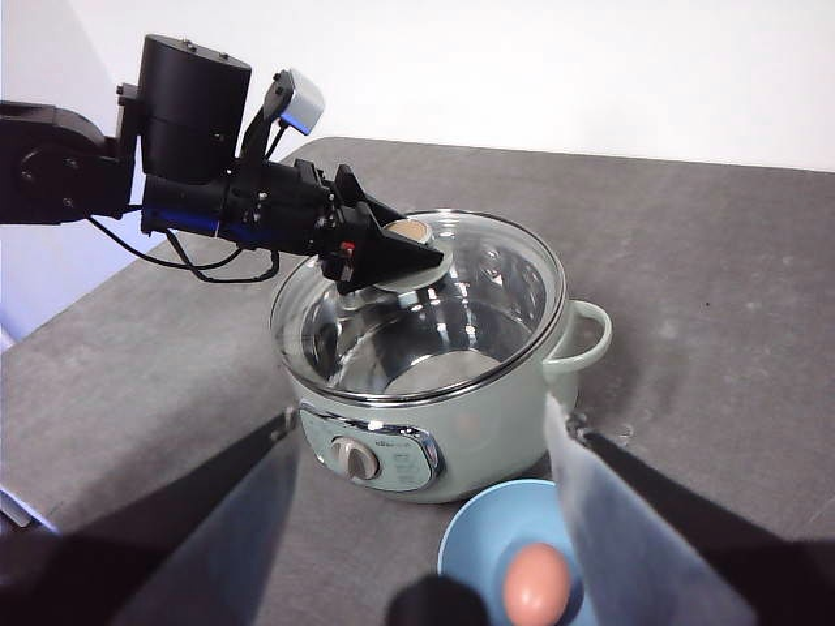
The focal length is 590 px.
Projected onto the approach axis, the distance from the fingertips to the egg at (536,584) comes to 17 centimetres.
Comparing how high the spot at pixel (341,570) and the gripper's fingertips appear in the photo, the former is lower.
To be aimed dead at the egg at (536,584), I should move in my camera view down.
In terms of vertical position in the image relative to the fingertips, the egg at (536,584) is further down.
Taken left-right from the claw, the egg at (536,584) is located 7 centimetres right.
